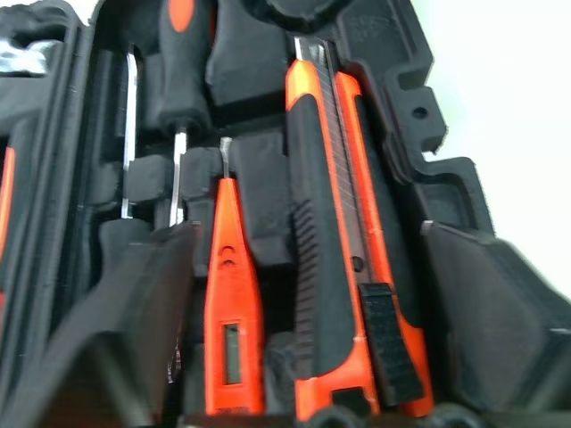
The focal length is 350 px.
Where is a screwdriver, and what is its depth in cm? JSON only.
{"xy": [185, 18], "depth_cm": 15.9}
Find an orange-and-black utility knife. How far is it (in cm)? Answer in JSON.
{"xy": [359, 348], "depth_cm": 8.7}
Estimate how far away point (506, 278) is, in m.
0.068
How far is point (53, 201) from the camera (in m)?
0.136
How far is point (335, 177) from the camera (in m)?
0.110
